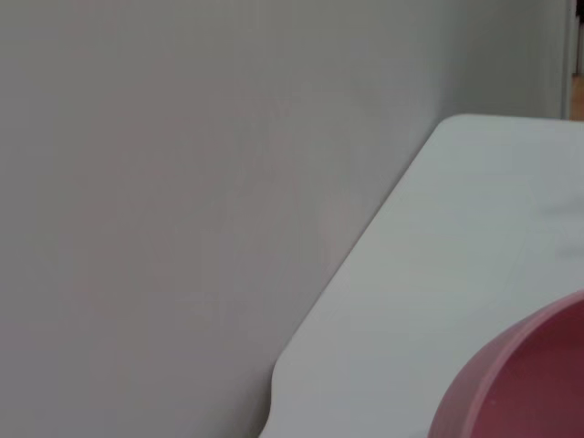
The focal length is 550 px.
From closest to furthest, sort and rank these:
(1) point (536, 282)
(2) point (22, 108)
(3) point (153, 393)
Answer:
(2) point (22, 108)
(3) point (153, 393)
(1) point (536, 282)

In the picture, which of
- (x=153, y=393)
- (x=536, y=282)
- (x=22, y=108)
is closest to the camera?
(x=22, y=108)

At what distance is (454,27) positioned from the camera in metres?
0.640

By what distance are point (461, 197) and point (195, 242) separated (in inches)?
11.65

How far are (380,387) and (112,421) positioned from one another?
187mm

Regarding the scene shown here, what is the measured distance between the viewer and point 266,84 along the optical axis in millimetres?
380

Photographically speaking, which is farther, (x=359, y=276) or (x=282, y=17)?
(x=359, y=276)

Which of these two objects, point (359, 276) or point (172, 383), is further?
point (359, 276)

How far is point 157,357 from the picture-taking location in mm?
341

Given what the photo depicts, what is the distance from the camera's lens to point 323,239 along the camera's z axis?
0.480m

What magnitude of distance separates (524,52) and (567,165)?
0.431 m

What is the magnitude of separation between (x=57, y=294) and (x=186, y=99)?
0.129 meters

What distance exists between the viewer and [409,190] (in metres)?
0.568

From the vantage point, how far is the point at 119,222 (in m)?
0.298

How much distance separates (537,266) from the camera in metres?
0.449

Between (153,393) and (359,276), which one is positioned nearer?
(153,393)

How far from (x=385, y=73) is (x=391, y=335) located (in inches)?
9.59

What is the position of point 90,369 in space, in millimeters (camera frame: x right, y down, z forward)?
(-105, 80, 301)

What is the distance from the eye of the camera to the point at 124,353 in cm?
31.9

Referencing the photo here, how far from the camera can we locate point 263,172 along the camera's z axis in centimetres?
39.4

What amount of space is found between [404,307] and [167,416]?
0.205 m

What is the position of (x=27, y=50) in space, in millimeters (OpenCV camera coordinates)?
(-112, -74, 244)

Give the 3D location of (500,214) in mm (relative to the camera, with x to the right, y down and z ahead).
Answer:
(194, -6, 505)
